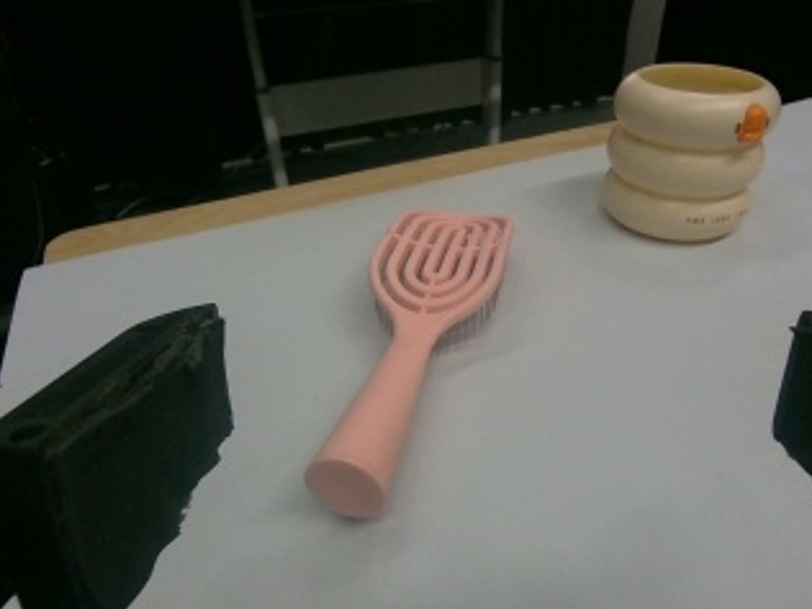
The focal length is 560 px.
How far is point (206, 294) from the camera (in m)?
0.35
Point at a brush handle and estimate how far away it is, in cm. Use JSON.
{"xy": [353, 466], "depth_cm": 19.5}
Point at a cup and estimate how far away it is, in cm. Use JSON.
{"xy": [697, 109], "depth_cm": 33.4}
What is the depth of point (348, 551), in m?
0.21
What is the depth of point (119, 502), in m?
0.06
